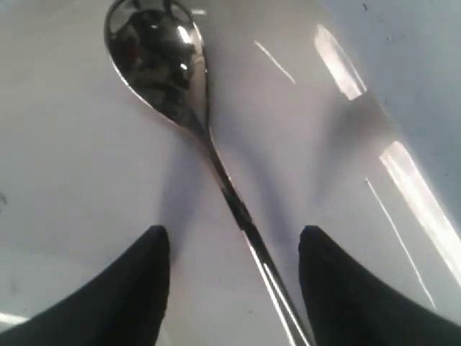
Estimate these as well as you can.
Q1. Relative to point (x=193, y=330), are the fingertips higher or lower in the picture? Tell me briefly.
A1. The fingertips are higher in the picture.

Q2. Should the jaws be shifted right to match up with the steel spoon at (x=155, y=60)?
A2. no

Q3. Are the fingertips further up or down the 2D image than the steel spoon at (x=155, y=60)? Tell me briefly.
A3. The fingertips are further down in the 2D image.

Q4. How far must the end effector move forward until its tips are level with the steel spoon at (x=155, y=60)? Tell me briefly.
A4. The approach depth from the fingertips to the steel spoon at (x=155, y=60) is about 0.6 inches.

